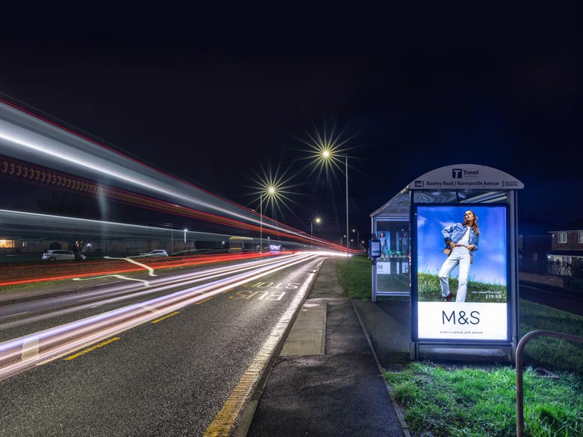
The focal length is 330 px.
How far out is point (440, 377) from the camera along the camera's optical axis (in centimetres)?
475

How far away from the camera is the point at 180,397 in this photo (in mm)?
4473

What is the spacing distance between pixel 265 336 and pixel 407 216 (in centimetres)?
699

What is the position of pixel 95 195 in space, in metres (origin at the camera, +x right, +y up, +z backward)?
(-17.18, 1.98, -29.24)

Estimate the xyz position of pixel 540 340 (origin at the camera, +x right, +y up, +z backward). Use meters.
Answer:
(5.07, -2.48, -6.74)

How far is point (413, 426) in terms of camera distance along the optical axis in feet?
11.6

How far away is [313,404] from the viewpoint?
4.06 meters

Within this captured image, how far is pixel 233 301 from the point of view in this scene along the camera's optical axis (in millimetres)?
12246

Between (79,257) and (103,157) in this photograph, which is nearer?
(103,157)

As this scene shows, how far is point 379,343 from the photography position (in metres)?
6.68

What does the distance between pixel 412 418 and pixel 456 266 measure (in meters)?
2.93

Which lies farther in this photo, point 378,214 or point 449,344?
point 378,214

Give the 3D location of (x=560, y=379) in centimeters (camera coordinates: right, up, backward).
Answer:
(384, -230, -472)

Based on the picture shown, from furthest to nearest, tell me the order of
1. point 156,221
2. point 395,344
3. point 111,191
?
point 156,221 > point 111,191 > point 395,344

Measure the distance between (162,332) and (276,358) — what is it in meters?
3.58

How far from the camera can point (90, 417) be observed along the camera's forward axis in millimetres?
3976

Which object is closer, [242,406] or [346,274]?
[242,406]

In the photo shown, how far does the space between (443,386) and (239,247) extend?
5223 cm

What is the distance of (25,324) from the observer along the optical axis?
29.7 ft

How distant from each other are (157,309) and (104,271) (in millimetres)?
17518

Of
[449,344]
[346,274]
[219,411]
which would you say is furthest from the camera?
[346,274]

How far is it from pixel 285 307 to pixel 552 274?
19.4 meters

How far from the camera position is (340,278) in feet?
65.8
